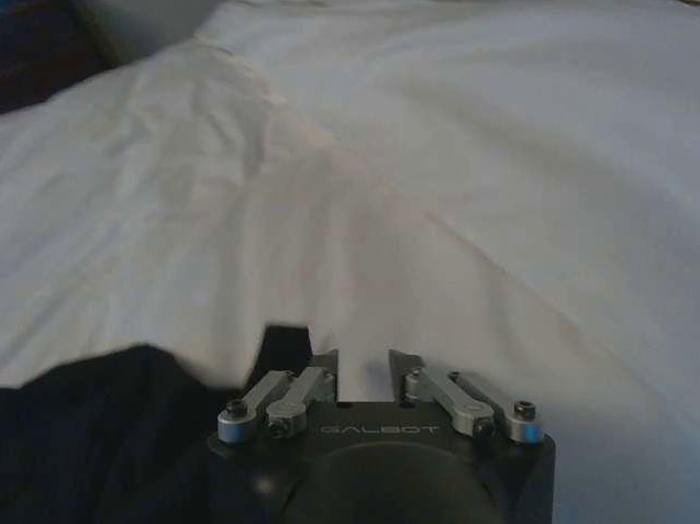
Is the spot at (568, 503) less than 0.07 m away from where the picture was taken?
Nope
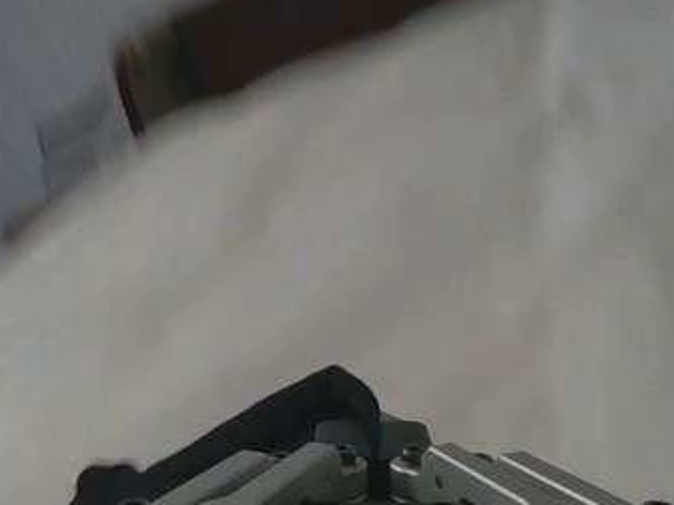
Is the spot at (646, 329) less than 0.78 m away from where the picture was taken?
Yep
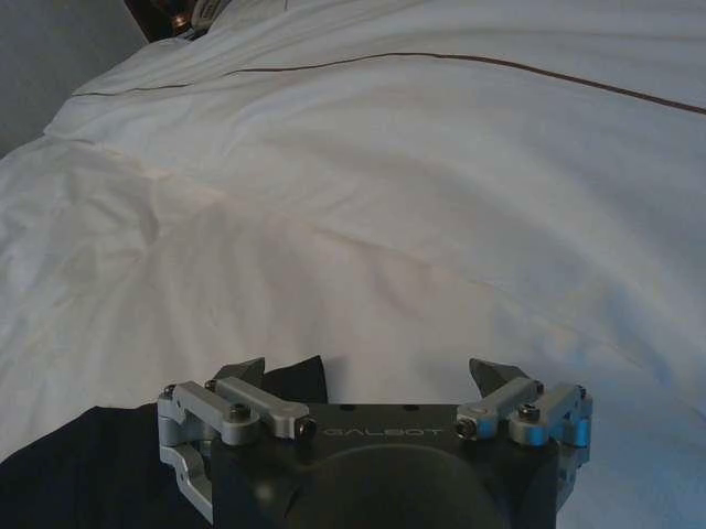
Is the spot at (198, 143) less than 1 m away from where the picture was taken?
Yep
